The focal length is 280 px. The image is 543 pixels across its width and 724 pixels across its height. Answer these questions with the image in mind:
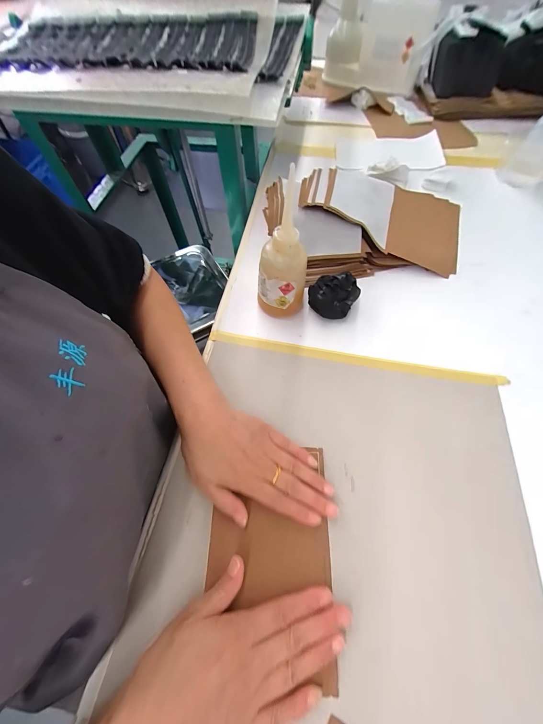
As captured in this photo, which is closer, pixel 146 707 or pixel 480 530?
pixel 146 707

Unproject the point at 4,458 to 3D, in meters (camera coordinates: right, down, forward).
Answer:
(-0.136, 0.049, 0.140)

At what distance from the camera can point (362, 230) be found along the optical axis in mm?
400

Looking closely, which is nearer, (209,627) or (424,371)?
(209,627)

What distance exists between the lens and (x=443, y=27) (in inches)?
24.40

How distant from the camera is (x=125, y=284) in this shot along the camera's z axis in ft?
0.952

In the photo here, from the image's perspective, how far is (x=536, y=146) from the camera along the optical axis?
0.486m

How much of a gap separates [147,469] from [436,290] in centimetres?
45.0

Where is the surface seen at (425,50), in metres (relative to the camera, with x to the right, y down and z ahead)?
(0.358, -0.721, 0.638)

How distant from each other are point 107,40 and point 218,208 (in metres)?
0.648

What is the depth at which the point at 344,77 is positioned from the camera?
0.734 metres

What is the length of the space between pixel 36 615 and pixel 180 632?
0.116 metres

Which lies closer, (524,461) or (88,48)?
(524,461)

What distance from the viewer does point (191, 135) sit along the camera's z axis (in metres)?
0.798

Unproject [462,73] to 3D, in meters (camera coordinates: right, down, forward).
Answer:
(0.417, -0.631, 0.602)

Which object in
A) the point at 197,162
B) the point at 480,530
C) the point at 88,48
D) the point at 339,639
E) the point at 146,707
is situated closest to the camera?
the point at 146,707

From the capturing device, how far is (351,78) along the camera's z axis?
0.712 metres

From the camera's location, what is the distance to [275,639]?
21.9 centimetres

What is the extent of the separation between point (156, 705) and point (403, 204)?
76.8 centimetres

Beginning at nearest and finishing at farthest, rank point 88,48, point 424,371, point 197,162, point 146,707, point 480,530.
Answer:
point 146,707 < point 480,530 < point 424,371 < point 88,48 < point 197,162

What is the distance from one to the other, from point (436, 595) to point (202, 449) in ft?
0.912

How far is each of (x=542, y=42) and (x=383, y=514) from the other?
0.984m

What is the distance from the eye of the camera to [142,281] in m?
0.331
